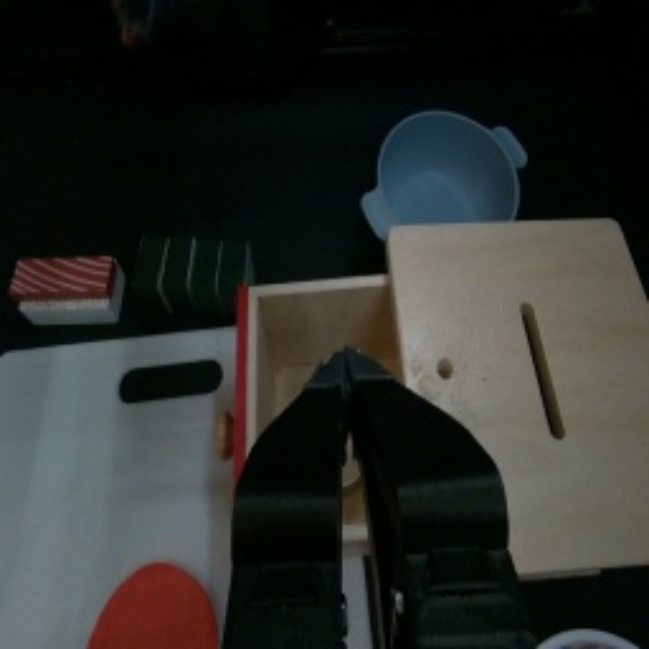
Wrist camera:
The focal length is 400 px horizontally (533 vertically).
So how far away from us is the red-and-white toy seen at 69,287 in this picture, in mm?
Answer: Roughly 323 mm.
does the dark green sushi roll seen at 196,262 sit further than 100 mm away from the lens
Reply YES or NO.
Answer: YES.
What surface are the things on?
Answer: They are on a dark, black surface.
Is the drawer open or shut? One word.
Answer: Open
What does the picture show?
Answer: A black gripper is above a wooden box with a drawer, surrounded by a cutting board, a bowl and small toy-like blocks.
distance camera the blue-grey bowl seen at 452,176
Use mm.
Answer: About 421 mm from the camera.
